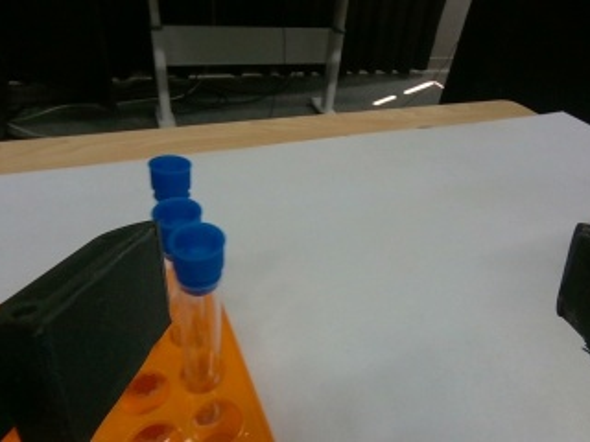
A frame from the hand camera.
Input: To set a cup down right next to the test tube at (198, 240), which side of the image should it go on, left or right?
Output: Left
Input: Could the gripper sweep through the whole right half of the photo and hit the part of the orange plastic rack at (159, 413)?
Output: No
